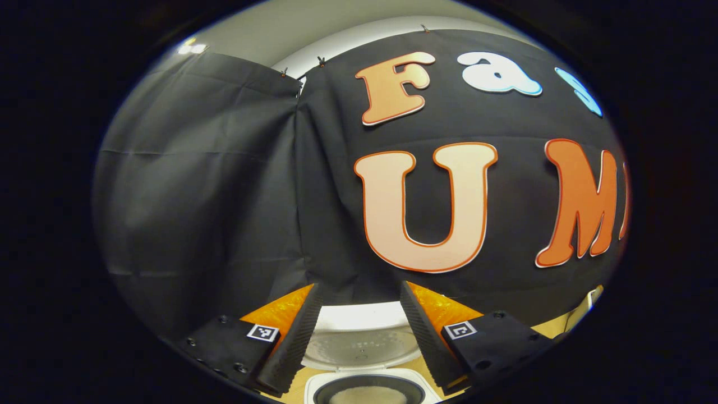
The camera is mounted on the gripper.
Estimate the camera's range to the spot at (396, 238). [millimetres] about 408 mm
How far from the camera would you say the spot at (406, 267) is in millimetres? about 388 mm
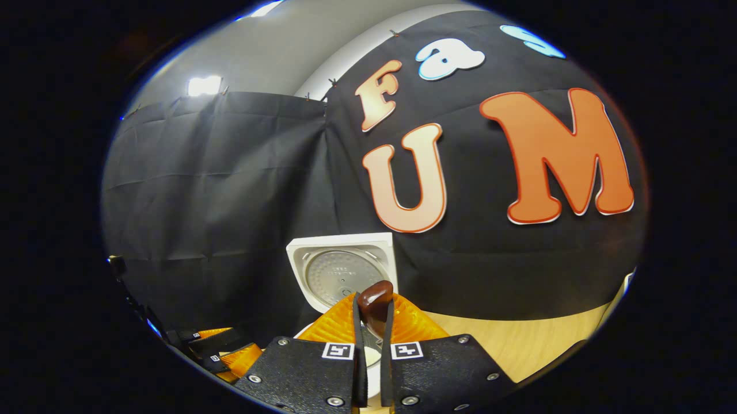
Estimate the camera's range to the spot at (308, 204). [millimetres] about 856 mm
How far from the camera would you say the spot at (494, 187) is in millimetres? about 313 mm
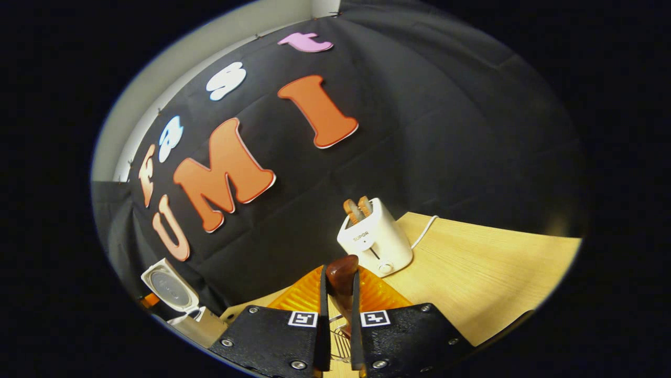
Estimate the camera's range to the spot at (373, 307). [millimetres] about 74 mm
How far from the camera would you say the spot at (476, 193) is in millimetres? about 408 mm
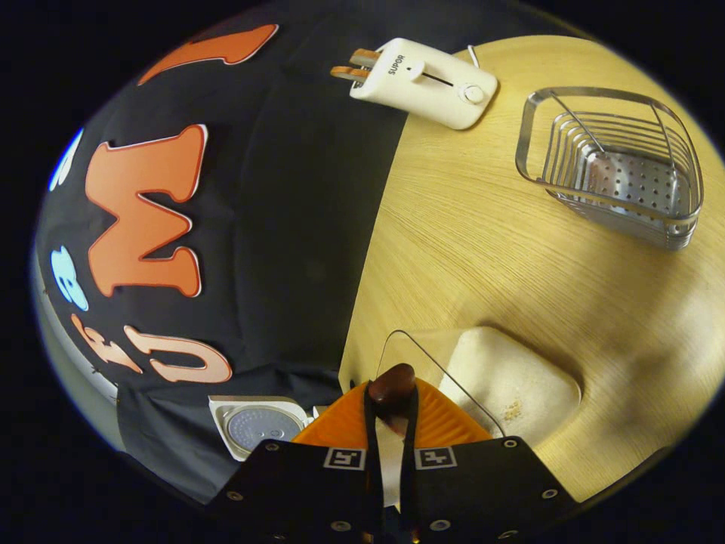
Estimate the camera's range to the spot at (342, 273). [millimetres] about 575 mm
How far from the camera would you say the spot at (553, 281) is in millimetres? about 165 mm
